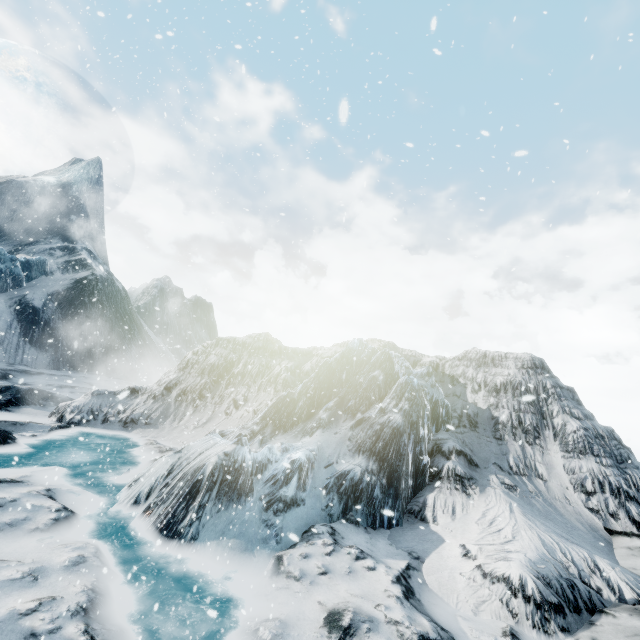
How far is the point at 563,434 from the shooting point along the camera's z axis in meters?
10.0

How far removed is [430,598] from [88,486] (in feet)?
24.6

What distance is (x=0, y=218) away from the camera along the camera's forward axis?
40.8m

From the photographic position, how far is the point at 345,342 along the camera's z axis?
18188 millimetres

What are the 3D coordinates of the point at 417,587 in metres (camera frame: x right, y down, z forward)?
(1.62, 4.44, 5.31)

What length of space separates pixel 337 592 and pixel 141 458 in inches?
299

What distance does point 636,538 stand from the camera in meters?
7.36

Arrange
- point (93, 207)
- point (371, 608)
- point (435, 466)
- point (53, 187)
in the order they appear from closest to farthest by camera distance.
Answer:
point (371, 608) → point (435, 466) → point (53, 187) → point (93, 207)

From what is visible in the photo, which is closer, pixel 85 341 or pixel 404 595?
pixel 404 595

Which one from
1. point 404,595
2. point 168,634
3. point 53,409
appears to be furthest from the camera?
point 53,409

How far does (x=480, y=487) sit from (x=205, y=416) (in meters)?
10.5

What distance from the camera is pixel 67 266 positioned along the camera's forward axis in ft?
120

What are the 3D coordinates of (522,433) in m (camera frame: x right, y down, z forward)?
(6.54, 3.67, 10.34)

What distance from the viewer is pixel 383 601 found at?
178 inches

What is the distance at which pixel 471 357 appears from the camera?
14.1m

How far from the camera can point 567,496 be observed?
858cm

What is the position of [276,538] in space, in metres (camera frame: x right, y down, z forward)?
(-0.81, 4.06, 5.94)

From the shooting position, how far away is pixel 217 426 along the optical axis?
13.0 metres

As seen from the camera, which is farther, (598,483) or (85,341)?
(85,341)

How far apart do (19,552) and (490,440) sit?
37.3 ft

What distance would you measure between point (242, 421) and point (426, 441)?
7303 mm

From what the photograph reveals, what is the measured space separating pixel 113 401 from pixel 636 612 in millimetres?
16306

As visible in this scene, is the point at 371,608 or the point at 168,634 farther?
the point at 371,608
